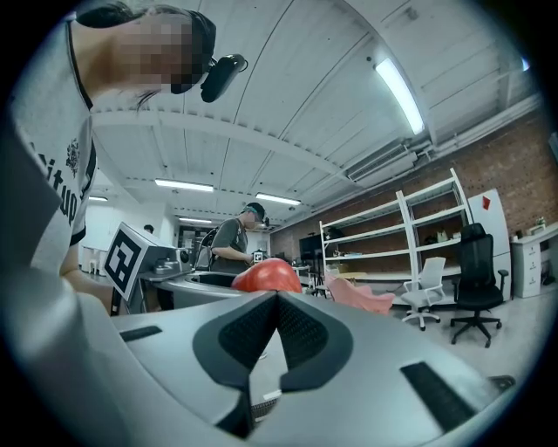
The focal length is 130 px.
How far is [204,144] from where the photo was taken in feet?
5.404

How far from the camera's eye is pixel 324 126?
1.483m

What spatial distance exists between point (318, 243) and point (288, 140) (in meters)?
2.512

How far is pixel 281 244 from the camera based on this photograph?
15.999 feet

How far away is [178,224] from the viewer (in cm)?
417.2

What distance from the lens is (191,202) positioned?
3437mm

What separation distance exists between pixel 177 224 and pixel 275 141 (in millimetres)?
4596

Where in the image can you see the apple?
(266, 277)

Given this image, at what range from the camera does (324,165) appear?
2.115 meters

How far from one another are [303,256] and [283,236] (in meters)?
1.369

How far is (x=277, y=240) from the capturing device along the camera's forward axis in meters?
4.890

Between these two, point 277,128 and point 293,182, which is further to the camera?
point 293,182

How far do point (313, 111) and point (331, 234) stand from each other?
7.517 feet

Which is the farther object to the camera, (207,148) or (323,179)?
(323,179)

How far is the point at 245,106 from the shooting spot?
3.964 feet

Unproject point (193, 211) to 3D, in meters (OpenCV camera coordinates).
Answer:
(-2.834, -0.358, 3.985)

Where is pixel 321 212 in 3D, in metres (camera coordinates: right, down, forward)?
(1.260, -0.289, 3.778)
